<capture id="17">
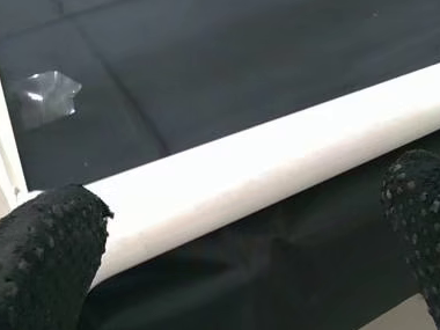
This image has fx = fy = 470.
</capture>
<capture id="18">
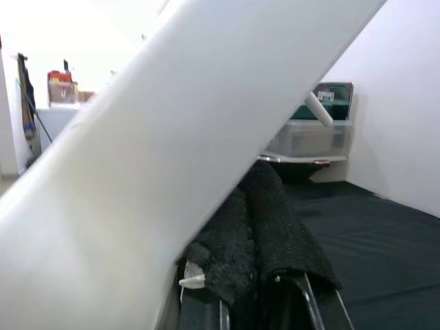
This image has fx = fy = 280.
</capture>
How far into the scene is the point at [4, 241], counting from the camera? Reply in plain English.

It's about 7.7 centimetres away.

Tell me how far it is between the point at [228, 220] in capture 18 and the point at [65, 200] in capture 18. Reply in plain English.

Roughly 5.1 centimetres.

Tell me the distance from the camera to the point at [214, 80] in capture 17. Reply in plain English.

Depth: 31.4 centimetres.

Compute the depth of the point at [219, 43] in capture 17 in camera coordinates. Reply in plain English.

It's roughly 34.3 centimetres from the lens.

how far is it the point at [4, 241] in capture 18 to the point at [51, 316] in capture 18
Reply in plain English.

roughly 2.5 centimetres

